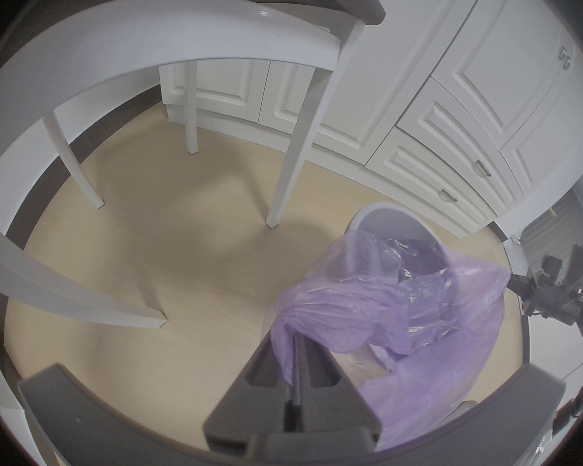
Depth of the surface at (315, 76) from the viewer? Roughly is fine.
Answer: 16 cm
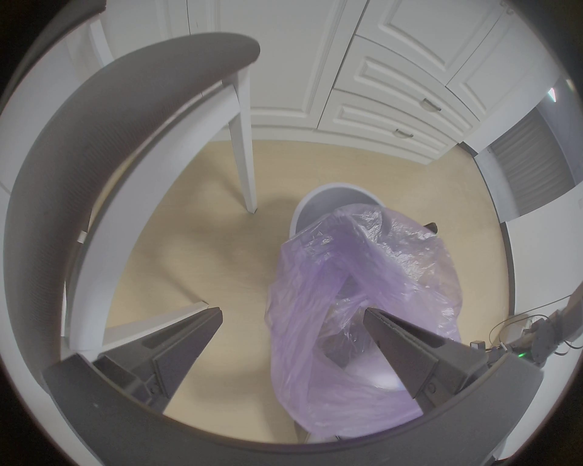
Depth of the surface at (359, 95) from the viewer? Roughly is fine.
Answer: 39 cm
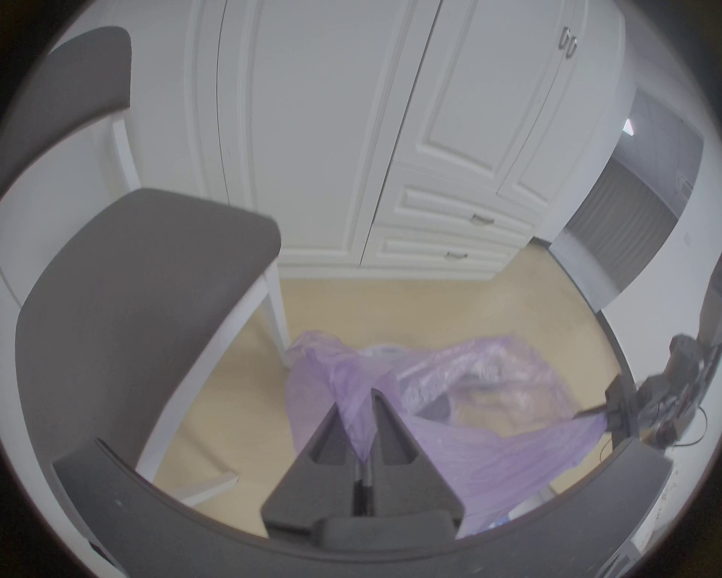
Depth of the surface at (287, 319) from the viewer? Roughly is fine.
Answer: 60 cm
